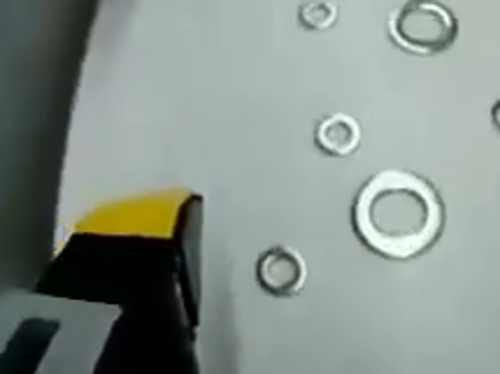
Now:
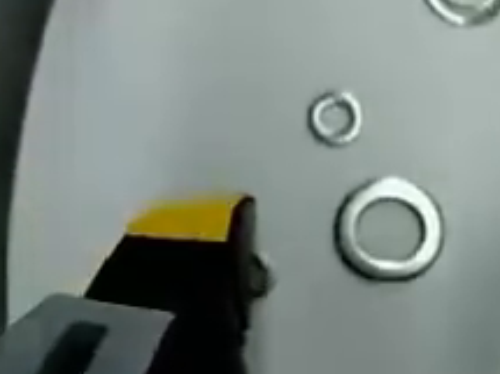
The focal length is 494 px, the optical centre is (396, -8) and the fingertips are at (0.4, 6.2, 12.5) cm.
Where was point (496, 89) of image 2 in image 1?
[462, 95]
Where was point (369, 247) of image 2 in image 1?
[383, 231]
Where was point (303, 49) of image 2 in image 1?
[299, 89]
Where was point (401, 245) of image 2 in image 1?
[409, 225]
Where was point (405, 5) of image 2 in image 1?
[378, 46]
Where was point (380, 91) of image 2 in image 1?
[369, 110]
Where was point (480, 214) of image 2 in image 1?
[471, 192]
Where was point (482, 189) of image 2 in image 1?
[468, 171]
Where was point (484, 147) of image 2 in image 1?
[462, 139]
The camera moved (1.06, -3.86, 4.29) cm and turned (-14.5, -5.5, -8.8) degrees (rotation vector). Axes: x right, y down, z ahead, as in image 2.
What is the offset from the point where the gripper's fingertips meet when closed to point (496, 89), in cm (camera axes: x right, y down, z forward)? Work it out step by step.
Same point in image 1: (462, 95)
Lens distortion: small
Without the rotation = (462, 95) rotated by (14.5, 5.5, 8.8) degrees = (502, -18)
Parallax in y = -18 − 89 = -107 px
Pixels from centre = -18 − (-8) = -10 px
Depth = (focal length × move down − pixels from centre × move ahead) ÷ parallax = (494 × (-3.86) − (-10) × 4.29) ÷ (-107) = (-1906.84 − (-42.9)) ÷ (-107) = -1863.94 ÷ (-107) = 17.4 cm
Right of the camera = (x − centre x) × depth ÷ focal length = (496 − 396) × 17.4 ÷ 494 = 3.5 cm
Down from the camera = (y − centre y) × depth ÷ focal length = (89 − (-8)) × 17.4 ÷ 494 = 3.4 cm
From the fingertips = (right, down, depth) − fingertips = (3.5, 3.4, 17.4) − (0.4, 6.2, 12.5) = (3.1, -2.8, 4.9) cm
Between the fingers? no
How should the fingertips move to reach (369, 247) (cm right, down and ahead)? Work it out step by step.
Same point in image 1: (383, 231)
Lens distortion: significant, but it mostly cancels in the depth
Without the rotation = (383, 231) rotated by (14.5, 5.5, 8.8) degrees = (405, 90)
Parallax in y = 90 − 247 = -157 px
Pixels from centre = 90 − (-8) = 98 px
Depth = (focal length × move down − pixels from centre × move ahead) ÷ parallax = (494 × (-3.86) − 98 × 4.29) ÷ (-157) = (-1906.84 − 420.42) ÷ (-157) = -2327.26 ÷ (-157) = 14.8 cm
Right of the camera ≈ -0.9 cm
Down from the camera ≈ 8.5 cm
From the fingertips = (right, down, depth) − fingertips = (-0.9, 8.5, 14.8) − (0.4, 6.2, 12.5) = (-1.3, 2.3, 2.3) cm
Between the fingers? no
